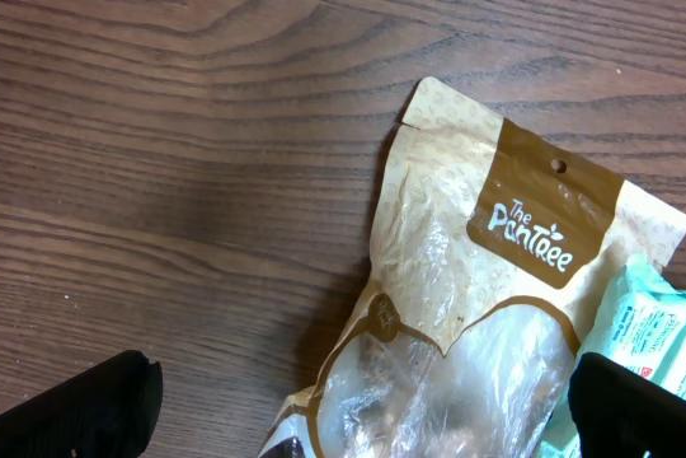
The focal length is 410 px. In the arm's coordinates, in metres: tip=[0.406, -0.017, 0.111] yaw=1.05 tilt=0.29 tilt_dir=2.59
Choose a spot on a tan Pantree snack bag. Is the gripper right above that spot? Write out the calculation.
Tan Pantree snack bag: at (511, 224)
Where the gripper would land: (347, 258)
Error right in the picture ≈ 0.073 m
Error up in the picture ≈ 0.022 m
Picture right, in the arm's axes = (cos(yaw), sin(yaw)) = (cos(1.05), sin(1.05)) = (0.498, 0.867)
Picture up, in the arm's axes = (-sin(yaw), cos(yaw)) = (-0.867, 0.498)
Move = error right × picture right + error up × picture up = 0.073 × (0.498, 0.867) + 0.022 × (-0.867, 0.498) = (0.017, 0.074) m
Target = tip + move = (0.406, -0.017) + (0.017, 0.074) = (0.423, 0.057) m
Distance to move = √(0.017² + 0.074²) = 0.076 m
Lined up (within 0.02 m)? 0.076 ≥ 0.02, so no
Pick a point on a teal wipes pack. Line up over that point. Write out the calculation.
Teal wipes pack: at (675, 335)
Where the gripper would land: (347, 258)
Error right in the picture ≈ 0.146 m
Error up in the picture ≈ -0.026 m
Picture right, in the arm's axes = (cos(yaw), sin(yaw)) = (cos(1.05), sin(1.05)) = (0.498, 0.867)
Picture up, in the arm's axes = (-sin(yaw), cos(yaw)) = (-0.867, 0.498)
Move = error right × picture right + error up × picture up = 0.146 × (0.498, 0.867) + (-0.026) × (-0.867, 0.498) = (0.095, 0.114) m
Target = tip + move = (0.406, -0.017) + (0.095, 0.114) = (0.501, 0.097) m
Distance to move = √(0.095² + 0.114²) = 0.148 m
Lined up before moving (within 0.02 m)? 0.148 ≥ 0.02, so no
